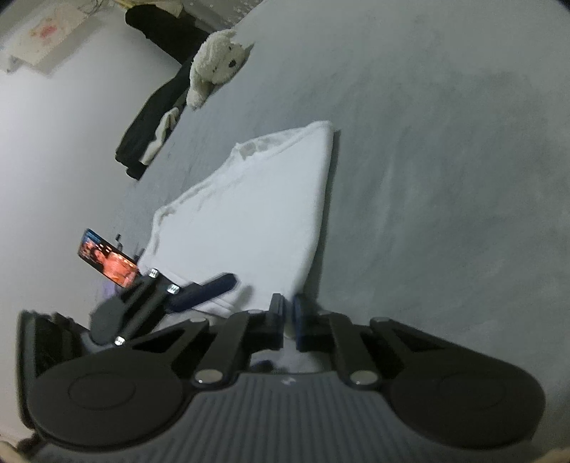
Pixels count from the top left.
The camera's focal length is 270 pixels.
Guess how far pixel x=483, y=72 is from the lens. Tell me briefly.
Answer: Somewhere near 4.6 in.
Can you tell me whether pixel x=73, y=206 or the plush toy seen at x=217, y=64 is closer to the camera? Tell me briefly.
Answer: That's the plush toy seen at x=217, y=64.
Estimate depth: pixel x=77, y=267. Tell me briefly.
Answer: Roughly 54.1 in from the viewpoint.
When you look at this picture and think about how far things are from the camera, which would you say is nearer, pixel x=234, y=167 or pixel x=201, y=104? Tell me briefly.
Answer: Looks like pixel x=234, y=167.
